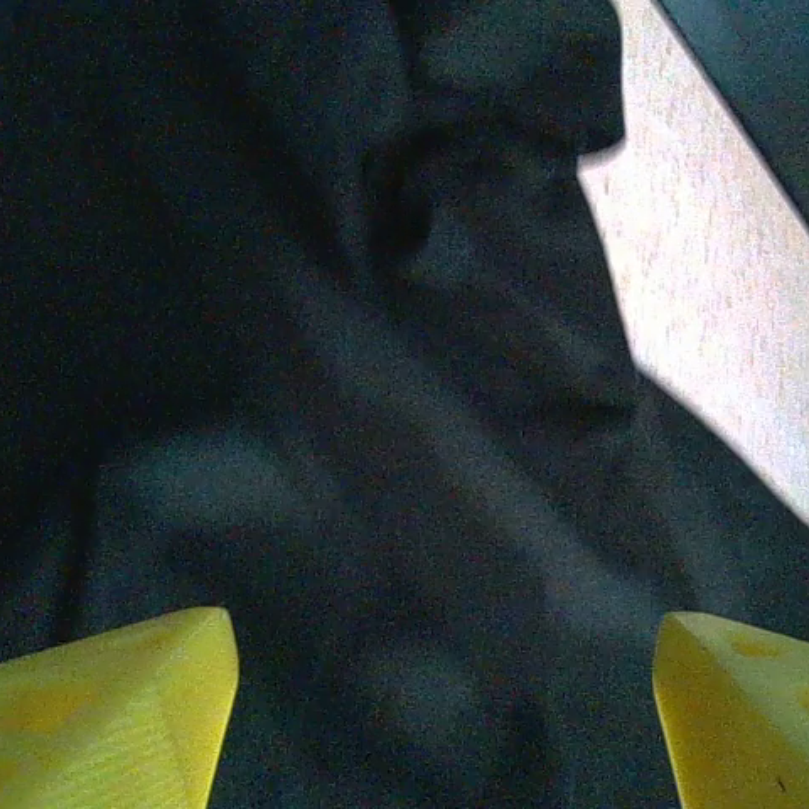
What is the lateral distance, with direction, from the gripper tips to the black cloth seen at (260, 344), in cm? Round it.
=> 4 centimeters left
How far must the end effector move forward until its tips are level with the black cloth seen at (260, 344), in cm? Round it.
=> 8 centimeters
need the TCP aimed at the black cloth seen at (260, 344), camera frame up or down?
=> up
